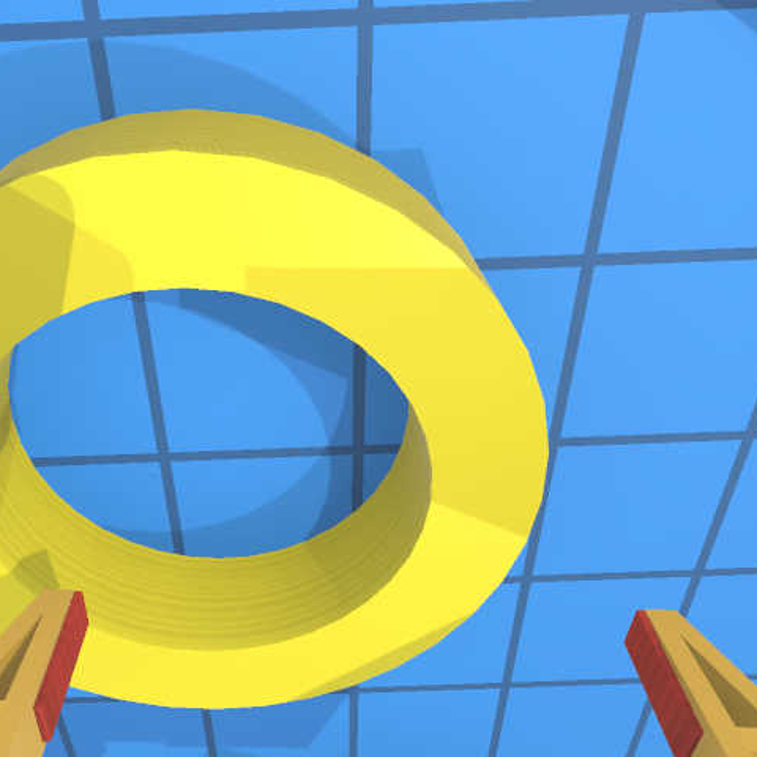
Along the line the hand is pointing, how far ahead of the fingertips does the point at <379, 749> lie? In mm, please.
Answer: The approach depth from the fingertips to the point at <379, 749> is about 38 millimeters.
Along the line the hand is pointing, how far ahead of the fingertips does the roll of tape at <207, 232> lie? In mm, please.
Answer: The approach depth from the fingertips to the roll of tape at <207, 232> is about 12 millimeters.
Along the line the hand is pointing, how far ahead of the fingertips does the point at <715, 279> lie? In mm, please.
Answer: The approach depth from the fingertips to the point at <715, 279> is about 39 millimeters.
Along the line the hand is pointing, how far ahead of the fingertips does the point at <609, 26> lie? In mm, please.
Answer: The approach depth from the fingertips to the point at <609, 26> is about 38 millimeters.
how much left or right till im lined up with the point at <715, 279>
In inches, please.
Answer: The TCP must translate sideways to align with the point at <715, 279>, by 2.4 inches right.
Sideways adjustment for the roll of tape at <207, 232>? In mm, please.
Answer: Lining my fingers up with the roll of tape at <207, 232> takes a sideways move of 22 millimeters left.
